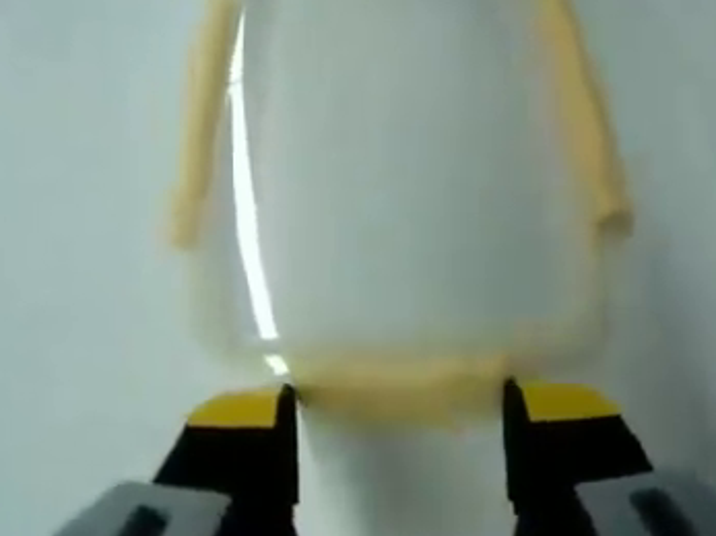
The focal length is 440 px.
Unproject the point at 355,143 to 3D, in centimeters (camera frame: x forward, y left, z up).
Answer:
(14.9, 0.1, 4.4)

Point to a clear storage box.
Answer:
[403,135]

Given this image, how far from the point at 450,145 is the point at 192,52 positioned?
12.2 cm

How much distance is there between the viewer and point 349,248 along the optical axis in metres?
0.144

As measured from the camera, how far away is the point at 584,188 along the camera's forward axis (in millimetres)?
136

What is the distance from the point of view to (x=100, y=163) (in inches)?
6.44

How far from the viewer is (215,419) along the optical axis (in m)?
0.093

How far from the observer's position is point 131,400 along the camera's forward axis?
0.145 m

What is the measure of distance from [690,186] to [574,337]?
3.03 inches

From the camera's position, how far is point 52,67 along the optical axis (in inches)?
7.14

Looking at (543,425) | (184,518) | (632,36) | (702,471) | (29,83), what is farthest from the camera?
(29,83)

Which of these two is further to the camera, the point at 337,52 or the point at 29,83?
the point at 29,83

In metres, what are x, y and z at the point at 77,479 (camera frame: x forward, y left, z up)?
(0.143, 0.120, -0.098)

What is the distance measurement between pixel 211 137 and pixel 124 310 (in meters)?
0.076

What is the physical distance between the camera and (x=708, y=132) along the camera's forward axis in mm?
131

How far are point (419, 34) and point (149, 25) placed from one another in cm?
13.6

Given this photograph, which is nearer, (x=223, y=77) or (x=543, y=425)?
(x=543, y=425)

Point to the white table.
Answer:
[11, 165]

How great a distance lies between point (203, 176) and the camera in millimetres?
155
